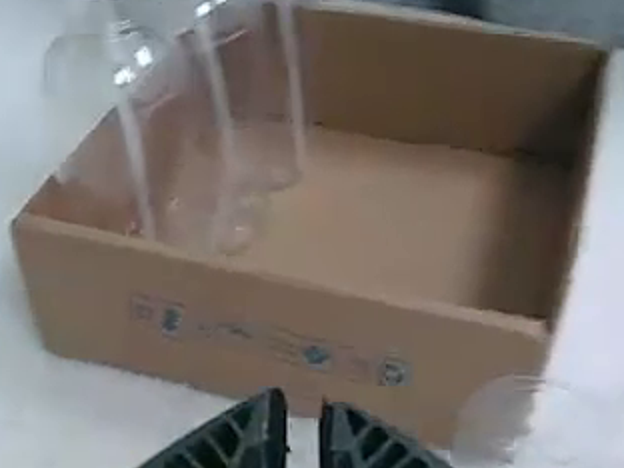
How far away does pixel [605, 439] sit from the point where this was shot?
Roughly 27.4 centimetres.
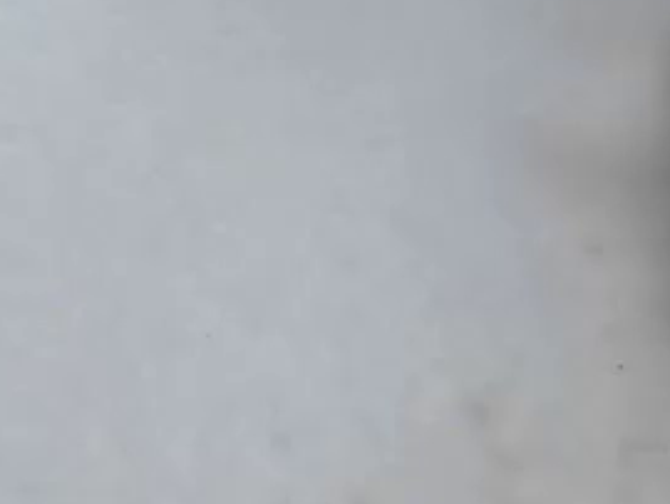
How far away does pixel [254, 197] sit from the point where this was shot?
Roughly 33.9 centimetres.
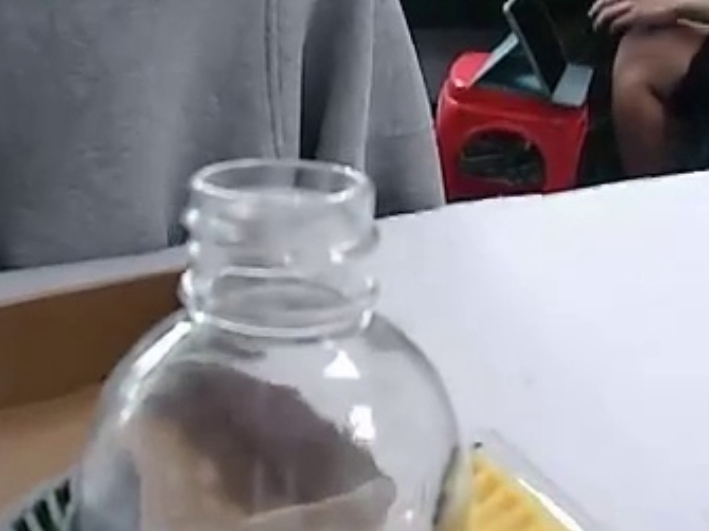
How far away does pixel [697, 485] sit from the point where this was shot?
Roughly 40.4 centimetres.
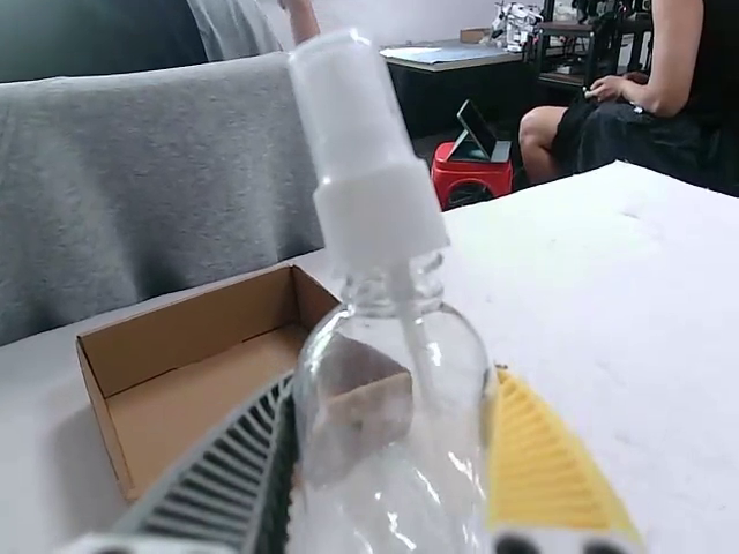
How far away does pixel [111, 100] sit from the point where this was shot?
Roughly 40.5 centimetres.
